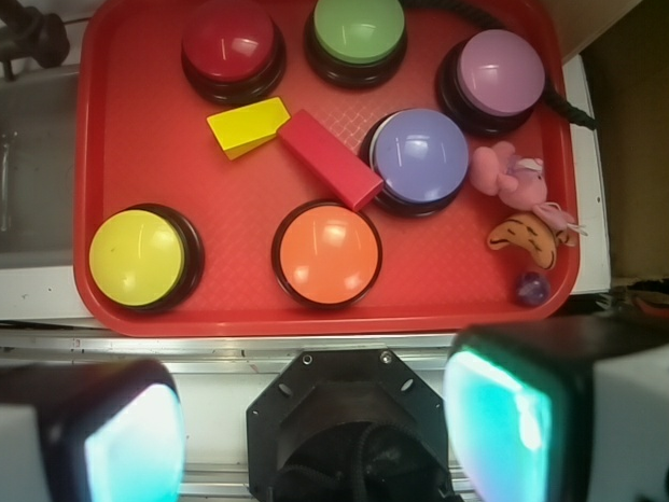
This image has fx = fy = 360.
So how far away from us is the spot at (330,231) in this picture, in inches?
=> Around 10.5 in
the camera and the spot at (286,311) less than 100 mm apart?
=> No
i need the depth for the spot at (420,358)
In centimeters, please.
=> Around 29.5 cm
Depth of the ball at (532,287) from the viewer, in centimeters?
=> Around 28.6 cm
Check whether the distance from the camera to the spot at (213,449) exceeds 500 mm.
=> No
